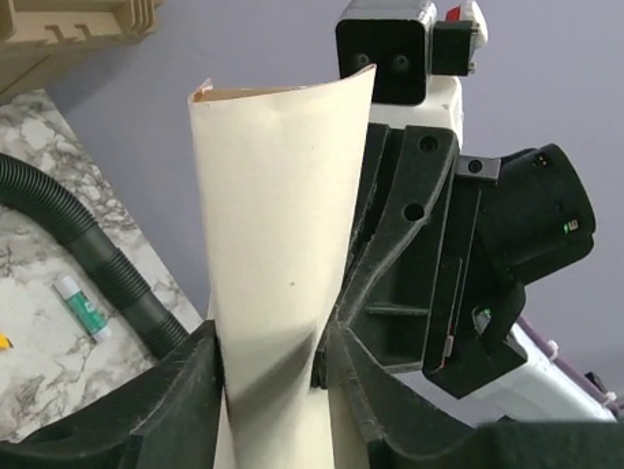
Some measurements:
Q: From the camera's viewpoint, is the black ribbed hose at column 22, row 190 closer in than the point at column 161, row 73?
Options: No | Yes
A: Yes
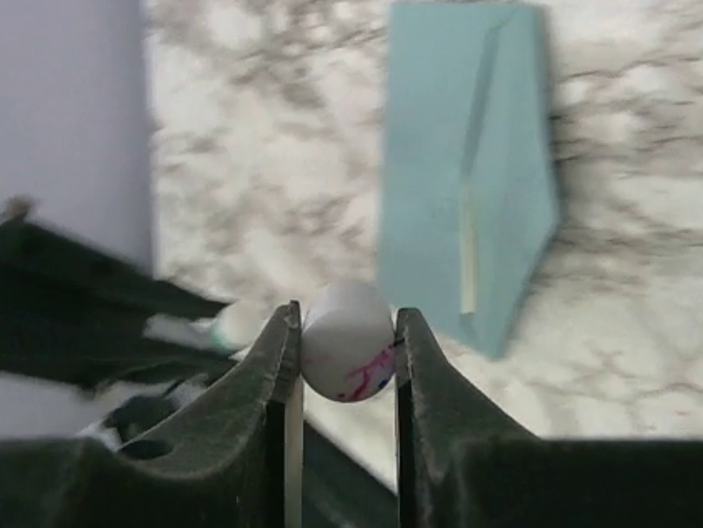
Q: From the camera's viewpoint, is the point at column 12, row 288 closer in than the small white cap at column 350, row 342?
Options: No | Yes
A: No
